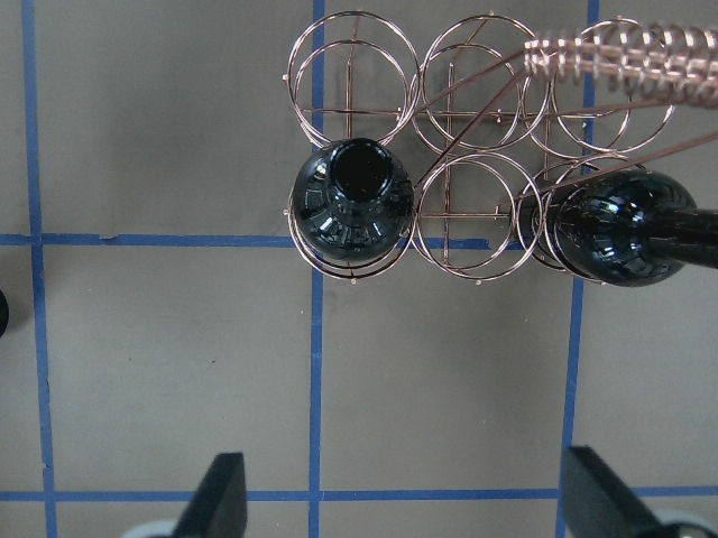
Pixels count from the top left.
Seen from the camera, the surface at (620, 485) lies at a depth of 4.8 inches.
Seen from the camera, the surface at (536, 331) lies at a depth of 18.8 inches.
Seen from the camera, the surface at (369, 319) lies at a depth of 18.5 inches.
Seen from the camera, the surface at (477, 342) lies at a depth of 18.7 inches.
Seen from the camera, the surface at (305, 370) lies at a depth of 18.6 inches.
